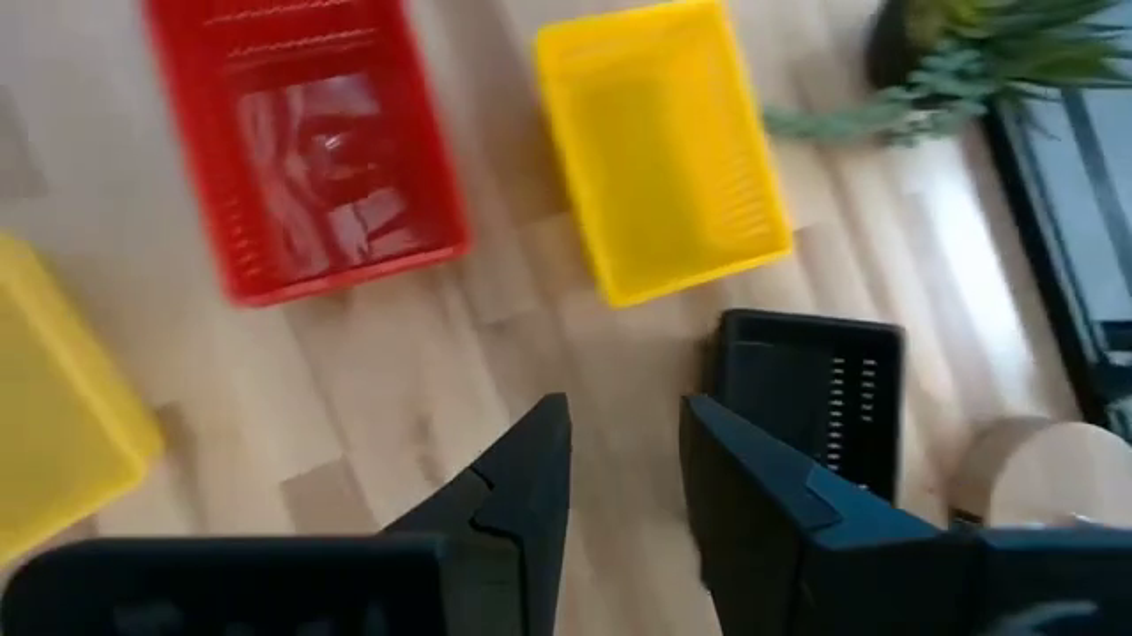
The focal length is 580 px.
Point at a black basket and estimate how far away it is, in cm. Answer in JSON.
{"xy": [803, 373], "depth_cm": 39.2}
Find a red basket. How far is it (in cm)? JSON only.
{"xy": [328, 195], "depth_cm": 33.7}
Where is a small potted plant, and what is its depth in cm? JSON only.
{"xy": [961, 53], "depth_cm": 35.1}
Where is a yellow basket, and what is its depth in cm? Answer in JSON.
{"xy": [646, 89], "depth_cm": 38.4}
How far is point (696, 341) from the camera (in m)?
0.38
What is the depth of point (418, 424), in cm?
34.3
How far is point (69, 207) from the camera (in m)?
0.31
